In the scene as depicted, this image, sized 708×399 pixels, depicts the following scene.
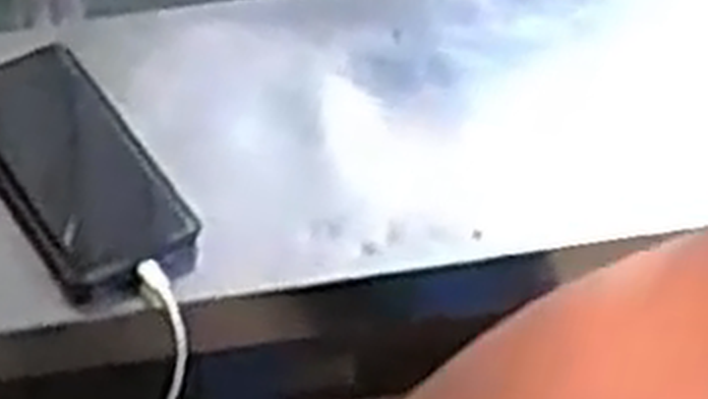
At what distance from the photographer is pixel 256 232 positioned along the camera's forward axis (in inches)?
34.57

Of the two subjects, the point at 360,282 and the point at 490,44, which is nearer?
the point at 360,282

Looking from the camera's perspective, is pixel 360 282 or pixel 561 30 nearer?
pixel 360 282

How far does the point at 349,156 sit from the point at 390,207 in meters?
0.049

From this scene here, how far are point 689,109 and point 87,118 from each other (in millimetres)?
375

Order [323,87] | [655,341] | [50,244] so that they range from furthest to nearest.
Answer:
[323,87], [50,244], [655,341]

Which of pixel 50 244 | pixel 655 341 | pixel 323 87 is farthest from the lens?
pixel 323 87

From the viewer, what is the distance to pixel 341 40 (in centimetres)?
97.7

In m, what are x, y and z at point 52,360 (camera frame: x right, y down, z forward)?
(-0.165, 0.088, 0.843)

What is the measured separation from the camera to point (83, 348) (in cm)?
84.1

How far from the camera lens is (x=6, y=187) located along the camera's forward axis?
0.873 metres

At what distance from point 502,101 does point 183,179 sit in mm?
211

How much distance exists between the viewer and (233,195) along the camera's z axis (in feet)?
2.928

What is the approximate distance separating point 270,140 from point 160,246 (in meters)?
0.112

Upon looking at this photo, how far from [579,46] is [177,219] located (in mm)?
290

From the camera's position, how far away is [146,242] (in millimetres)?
859

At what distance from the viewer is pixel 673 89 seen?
987 millimetres

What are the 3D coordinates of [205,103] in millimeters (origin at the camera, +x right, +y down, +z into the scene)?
(-90, -58, 940)

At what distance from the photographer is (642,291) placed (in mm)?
495

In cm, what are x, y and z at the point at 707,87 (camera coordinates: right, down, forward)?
(22.3, -7.1, 99.3)

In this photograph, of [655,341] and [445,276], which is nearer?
[655,341]

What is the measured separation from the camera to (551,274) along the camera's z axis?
0.886m

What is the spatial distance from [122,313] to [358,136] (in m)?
0.193
